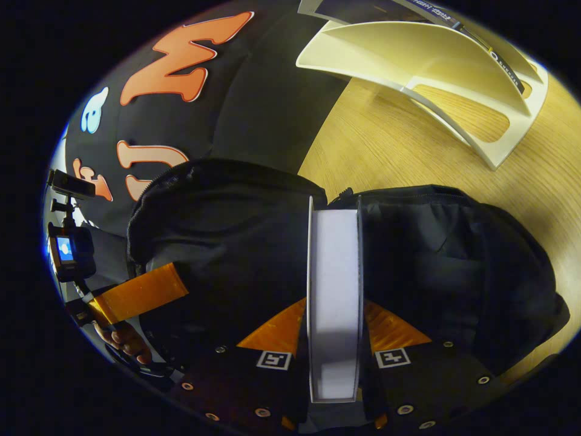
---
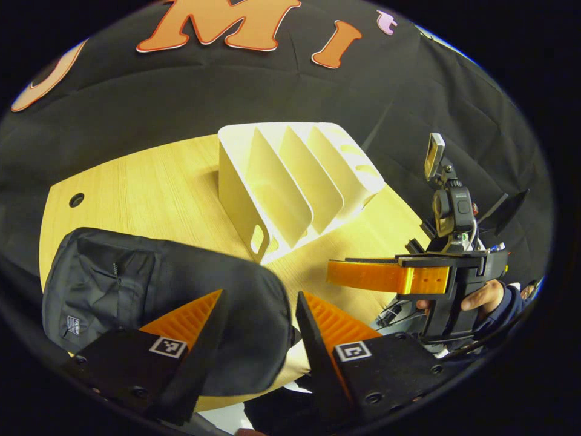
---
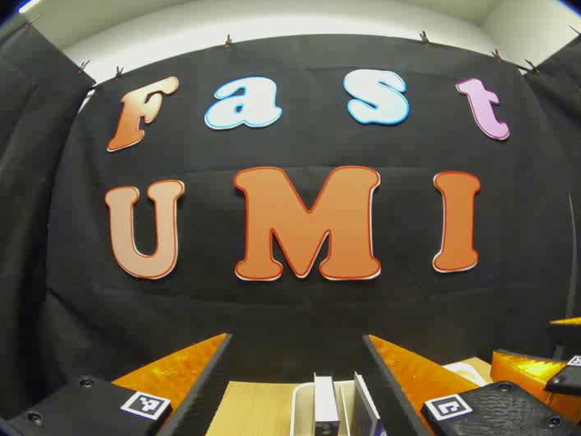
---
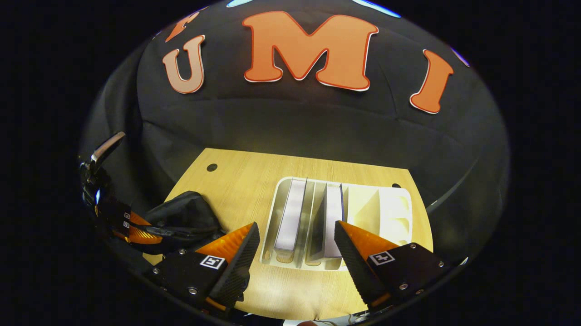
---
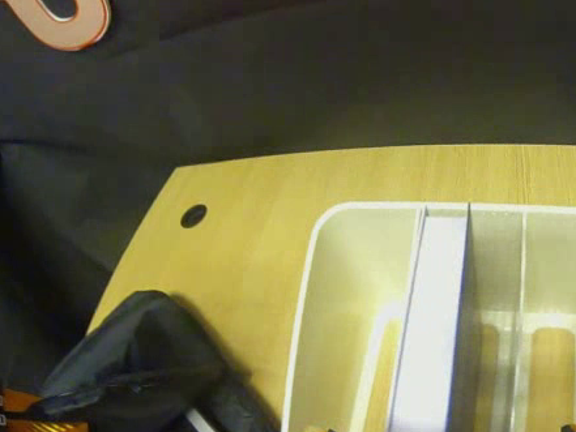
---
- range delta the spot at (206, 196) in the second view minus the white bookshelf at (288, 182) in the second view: 9 centimeters
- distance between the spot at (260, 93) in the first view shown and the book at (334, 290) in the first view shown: 54 centimeters
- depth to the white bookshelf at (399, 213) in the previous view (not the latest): 26 centimeters
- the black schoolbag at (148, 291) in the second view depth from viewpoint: 23 centimeters
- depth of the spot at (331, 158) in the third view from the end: 52 centimeters
